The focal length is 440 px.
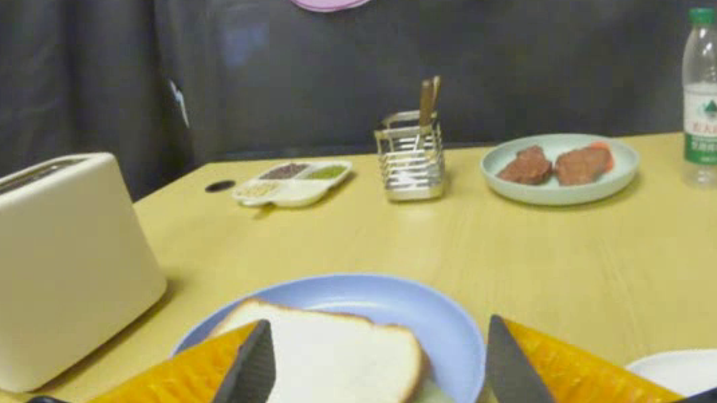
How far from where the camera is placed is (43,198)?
0.28m

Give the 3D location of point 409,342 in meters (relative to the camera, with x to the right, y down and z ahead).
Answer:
(0.030, 0.101, 0.261)

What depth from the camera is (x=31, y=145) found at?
705mm

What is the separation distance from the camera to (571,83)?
72.4 cm

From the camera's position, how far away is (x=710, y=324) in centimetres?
23.4

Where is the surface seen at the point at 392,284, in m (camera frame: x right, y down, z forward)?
(0.025, 0.074, 0.336)

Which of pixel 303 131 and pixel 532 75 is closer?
pixel 532 75

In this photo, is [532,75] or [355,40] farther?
[355,40]

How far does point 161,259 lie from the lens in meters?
0.51

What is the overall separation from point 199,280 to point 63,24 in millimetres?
753

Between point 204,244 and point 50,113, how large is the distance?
551 millimetres

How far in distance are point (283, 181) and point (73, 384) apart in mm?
470

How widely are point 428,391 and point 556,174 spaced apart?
394 mm

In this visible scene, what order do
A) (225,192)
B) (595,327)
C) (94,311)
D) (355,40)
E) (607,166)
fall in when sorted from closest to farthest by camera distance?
(595,327), (94,311), (607,166), (225,192), (355,40)

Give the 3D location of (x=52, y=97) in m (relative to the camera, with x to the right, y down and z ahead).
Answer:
(-0.645, -0.227, 0.736)

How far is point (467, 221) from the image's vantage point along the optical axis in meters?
0.48

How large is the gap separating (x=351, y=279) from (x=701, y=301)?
0.29 m

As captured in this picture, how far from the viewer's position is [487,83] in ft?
2.58

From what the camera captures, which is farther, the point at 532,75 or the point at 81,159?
the point at 532,75

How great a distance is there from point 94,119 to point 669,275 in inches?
40.97

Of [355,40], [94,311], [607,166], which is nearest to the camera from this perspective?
[94,311]

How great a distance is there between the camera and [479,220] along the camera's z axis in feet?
1.57

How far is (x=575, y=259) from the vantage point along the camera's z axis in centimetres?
36.5
